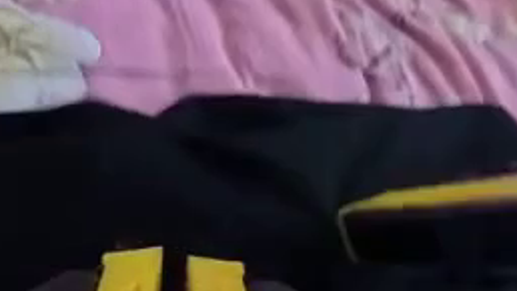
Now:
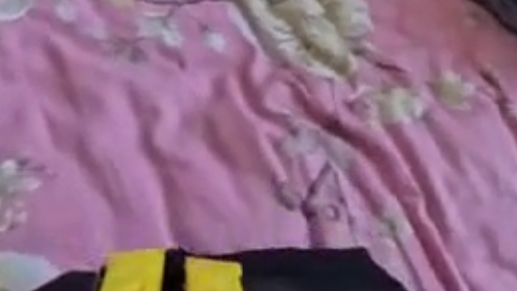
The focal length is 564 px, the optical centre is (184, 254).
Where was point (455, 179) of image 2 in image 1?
[515, 97]
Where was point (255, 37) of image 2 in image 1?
out of view
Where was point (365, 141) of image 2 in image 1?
[428, 42]
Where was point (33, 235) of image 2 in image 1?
[81, 11]
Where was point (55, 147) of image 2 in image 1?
out of view
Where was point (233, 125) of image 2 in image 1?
out of view
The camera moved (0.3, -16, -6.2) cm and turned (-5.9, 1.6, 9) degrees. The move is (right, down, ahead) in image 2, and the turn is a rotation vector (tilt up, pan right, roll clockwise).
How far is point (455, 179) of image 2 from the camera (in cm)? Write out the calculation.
Match in image 1: (515, 97)
Lens distortion: too large to triangulate
Depth ≈ 51.3 cm
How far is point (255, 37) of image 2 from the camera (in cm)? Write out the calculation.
Match in image 1: out of view, so can't triangulate
Depth ≈ 53.9 cm
